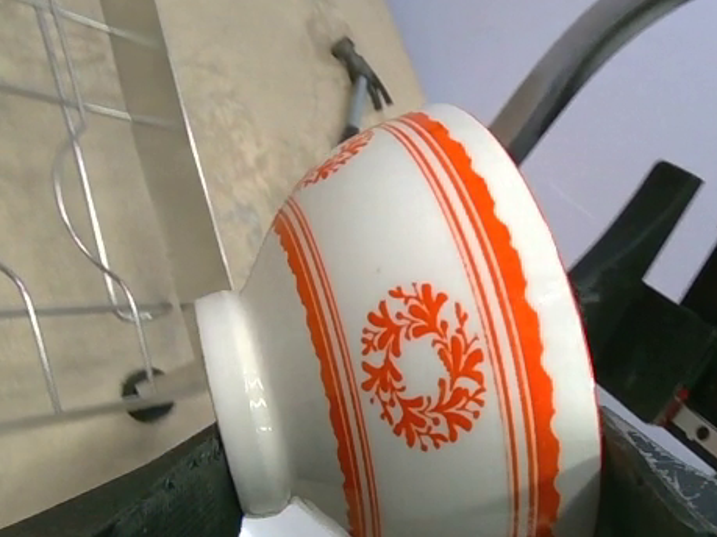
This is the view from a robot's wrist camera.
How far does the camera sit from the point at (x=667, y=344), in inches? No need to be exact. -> 10 inches
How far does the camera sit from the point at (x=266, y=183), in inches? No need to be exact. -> 17 inches
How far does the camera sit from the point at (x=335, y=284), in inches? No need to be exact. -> 5 inches
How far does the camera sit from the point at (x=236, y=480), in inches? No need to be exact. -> 5 inches
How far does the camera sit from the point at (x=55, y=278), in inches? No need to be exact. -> 12 inches
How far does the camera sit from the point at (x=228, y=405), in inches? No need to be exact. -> 5 inches
